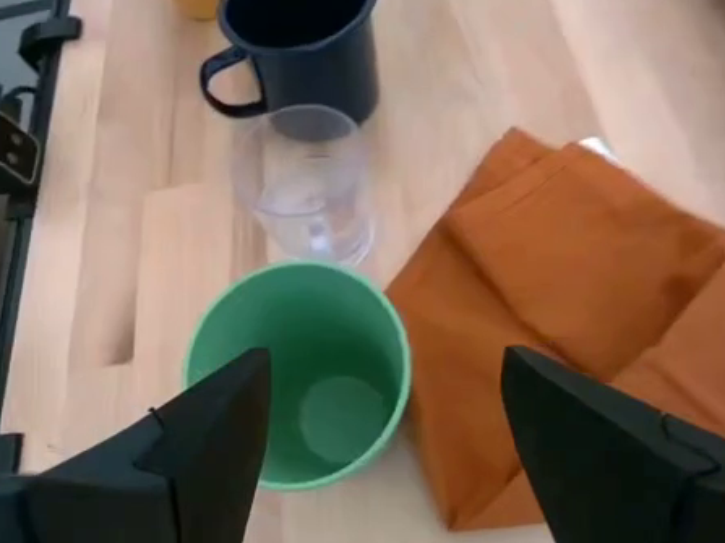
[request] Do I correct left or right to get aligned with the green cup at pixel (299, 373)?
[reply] left
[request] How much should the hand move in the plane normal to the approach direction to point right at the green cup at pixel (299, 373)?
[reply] left: 3.0 centimeters, then down: 9.5 centimeters
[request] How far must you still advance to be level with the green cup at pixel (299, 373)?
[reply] 15.6 centimeters
